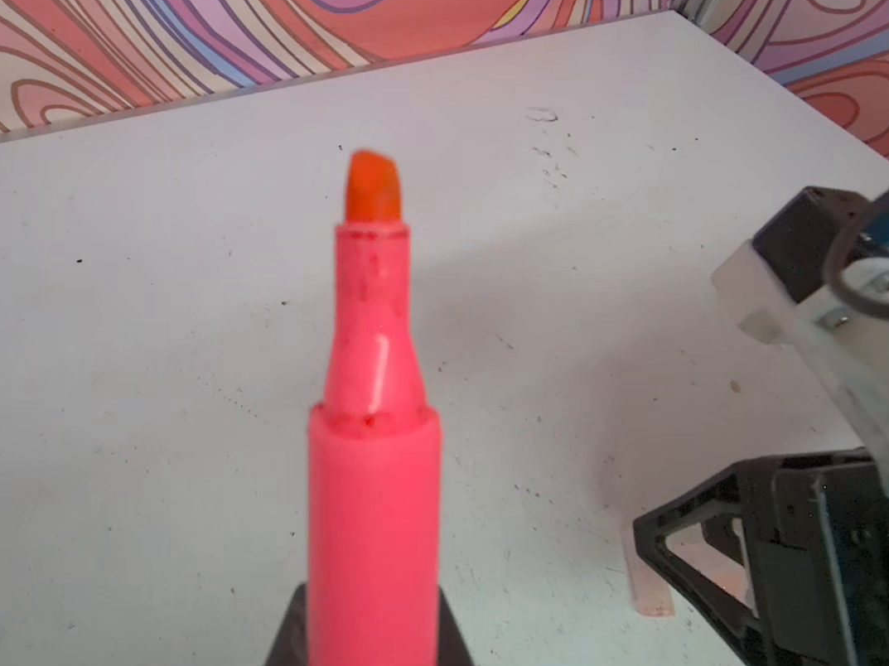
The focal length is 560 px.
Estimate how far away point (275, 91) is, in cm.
50.2
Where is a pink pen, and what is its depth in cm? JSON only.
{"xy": [369, 547], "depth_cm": 5.8}
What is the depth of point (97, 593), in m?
0.258
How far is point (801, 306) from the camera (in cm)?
18.3
